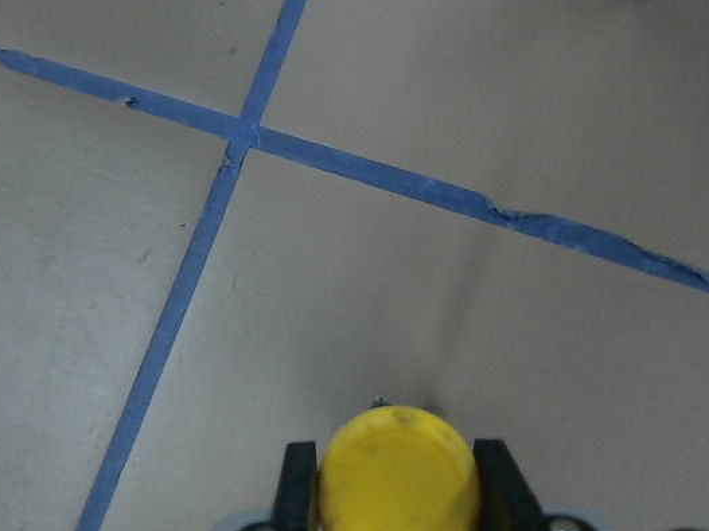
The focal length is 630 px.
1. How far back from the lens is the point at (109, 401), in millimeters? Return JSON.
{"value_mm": 262}
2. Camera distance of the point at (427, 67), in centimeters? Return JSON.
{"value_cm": 25.0}
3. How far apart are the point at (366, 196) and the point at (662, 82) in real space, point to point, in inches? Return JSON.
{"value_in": 4.6}
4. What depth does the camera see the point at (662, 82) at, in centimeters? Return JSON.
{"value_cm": 22.9}
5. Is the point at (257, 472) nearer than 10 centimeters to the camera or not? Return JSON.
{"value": false}
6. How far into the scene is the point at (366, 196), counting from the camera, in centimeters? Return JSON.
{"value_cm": 24.8}
